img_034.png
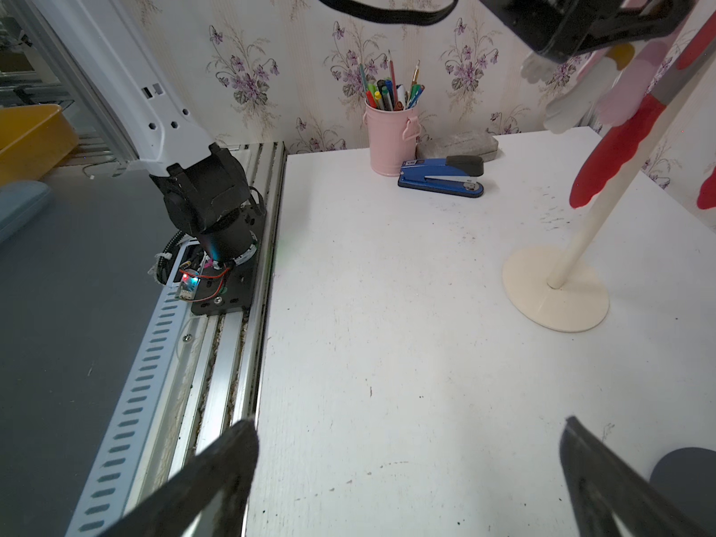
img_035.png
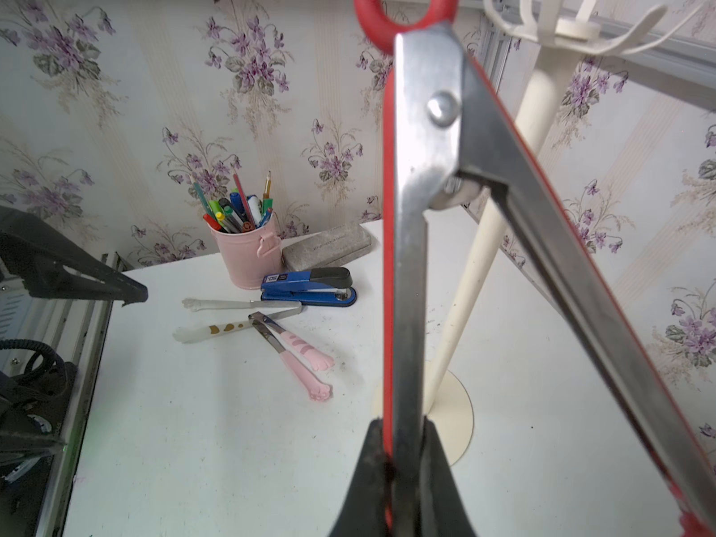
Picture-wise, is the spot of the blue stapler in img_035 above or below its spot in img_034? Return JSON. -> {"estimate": "below"}
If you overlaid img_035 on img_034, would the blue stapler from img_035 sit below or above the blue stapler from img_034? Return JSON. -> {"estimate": "below"}
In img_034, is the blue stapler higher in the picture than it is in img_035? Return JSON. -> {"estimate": "yes"}
